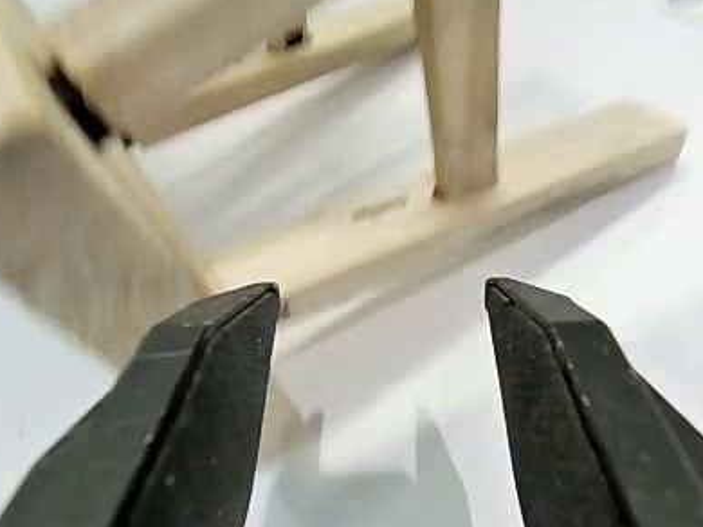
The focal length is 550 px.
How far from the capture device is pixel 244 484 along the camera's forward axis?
84 millimetres

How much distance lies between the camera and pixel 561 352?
69 millimetres

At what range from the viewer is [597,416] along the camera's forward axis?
0.061 metres

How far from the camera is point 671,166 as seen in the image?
0.866ft

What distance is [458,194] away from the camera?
0.226m

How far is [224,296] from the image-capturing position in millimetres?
89

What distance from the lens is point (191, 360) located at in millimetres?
69

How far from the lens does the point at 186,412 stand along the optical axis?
0.064 m

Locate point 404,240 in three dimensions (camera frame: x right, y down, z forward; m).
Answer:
(0.021, -0.009, 0.216)

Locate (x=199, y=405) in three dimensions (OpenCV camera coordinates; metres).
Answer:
(-0.019, 0.017, 0.067)

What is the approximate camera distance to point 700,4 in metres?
0.339

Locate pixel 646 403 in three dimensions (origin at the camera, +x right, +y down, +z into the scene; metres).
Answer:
(0.034, 0.016, 0.062)
